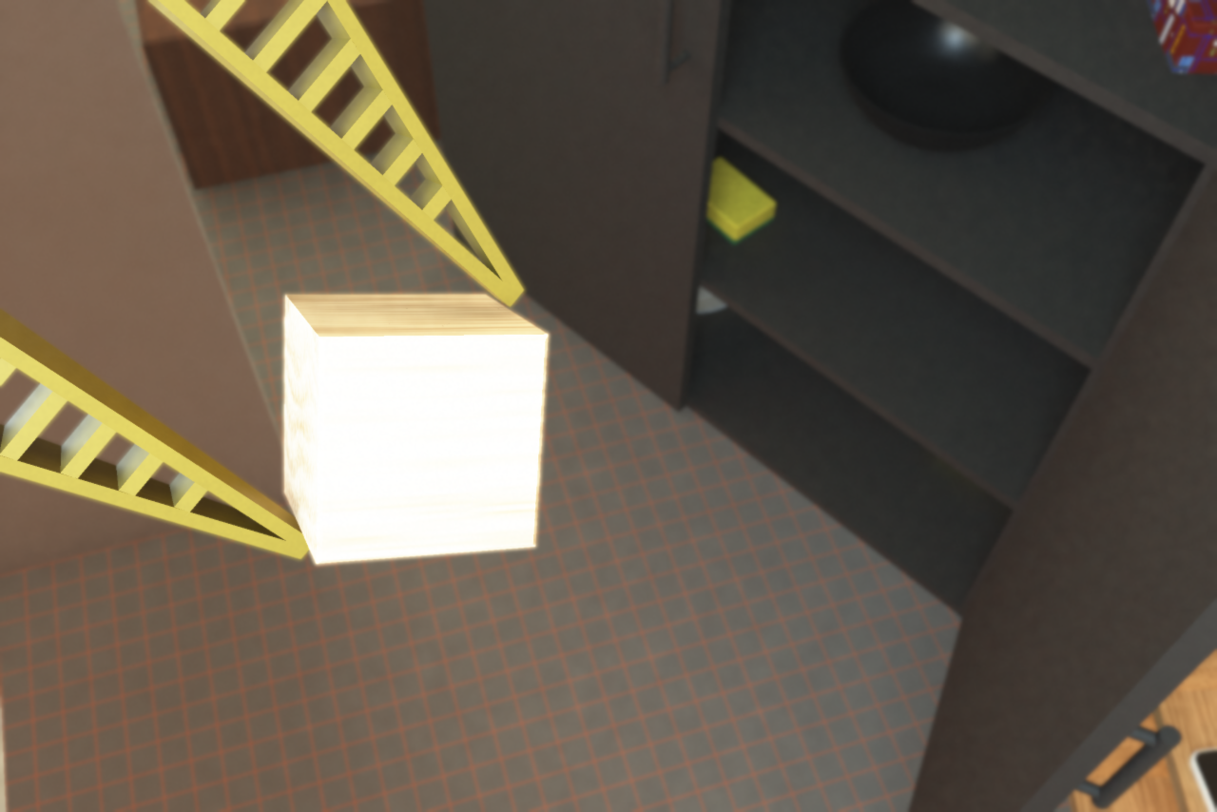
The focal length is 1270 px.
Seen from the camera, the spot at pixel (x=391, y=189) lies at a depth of 194mm.
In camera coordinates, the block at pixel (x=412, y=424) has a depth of 194mm.
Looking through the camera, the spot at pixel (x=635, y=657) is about 1300mm away.
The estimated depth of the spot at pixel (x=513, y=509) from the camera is 204mm.
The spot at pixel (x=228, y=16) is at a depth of 177mm.
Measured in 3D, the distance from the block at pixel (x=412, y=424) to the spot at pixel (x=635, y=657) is 1137mm.
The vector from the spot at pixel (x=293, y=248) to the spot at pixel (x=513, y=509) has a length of 1471mm.
